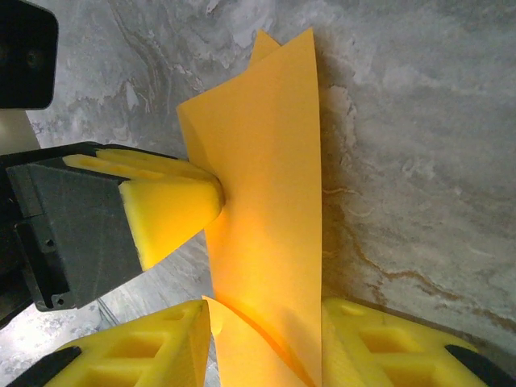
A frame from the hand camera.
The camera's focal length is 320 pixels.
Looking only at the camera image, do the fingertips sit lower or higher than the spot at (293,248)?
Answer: In the camera image, the fingertips appear lower than the spot at (293,248).
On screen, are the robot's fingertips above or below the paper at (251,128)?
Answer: The robot's fingertips appear below the paper at (251,128) in the photo.
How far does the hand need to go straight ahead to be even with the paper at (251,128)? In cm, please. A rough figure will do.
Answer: Still 4 cm.
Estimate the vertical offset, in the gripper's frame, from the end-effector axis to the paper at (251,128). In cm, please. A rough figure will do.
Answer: Move 4 cm up.
